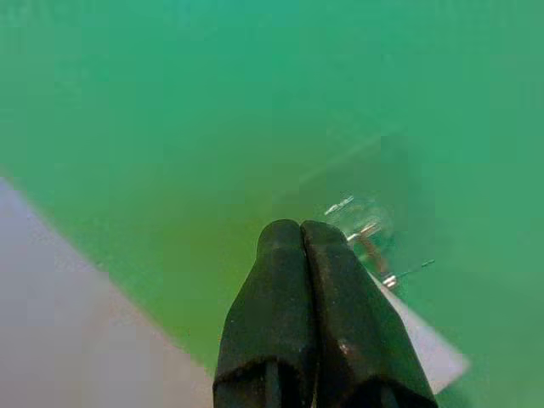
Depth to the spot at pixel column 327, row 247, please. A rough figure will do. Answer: Approx. 8 centimetres.
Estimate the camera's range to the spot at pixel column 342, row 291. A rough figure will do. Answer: Approx. 6 centimetres.
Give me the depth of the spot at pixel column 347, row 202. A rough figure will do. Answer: Approx. 12 centimetres.
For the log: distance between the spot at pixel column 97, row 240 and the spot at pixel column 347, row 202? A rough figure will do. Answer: Approx. 9 centimetres.
